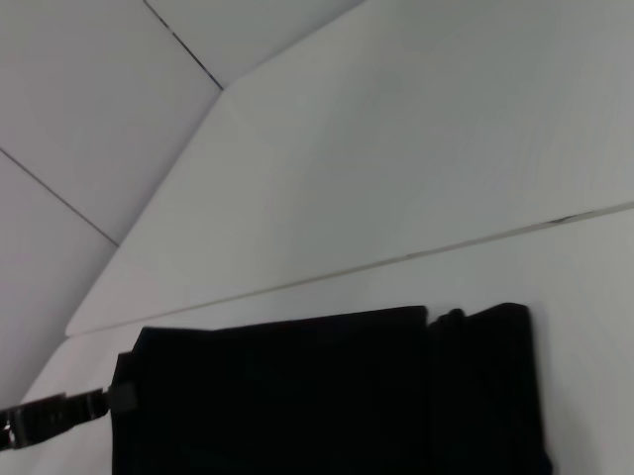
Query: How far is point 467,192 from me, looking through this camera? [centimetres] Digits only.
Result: 45.8
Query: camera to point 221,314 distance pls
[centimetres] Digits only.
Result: 57.5
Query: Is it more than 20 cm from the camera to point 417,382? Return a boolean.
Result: True
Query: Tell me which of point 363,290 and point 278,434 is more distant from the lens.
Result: point 363,290
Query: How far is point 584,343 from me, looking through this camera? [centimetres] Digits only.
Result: 30.9
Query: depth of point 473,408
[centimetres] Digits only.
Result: 31.3
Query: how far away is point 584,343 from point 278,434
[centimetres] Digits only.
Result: 19.9
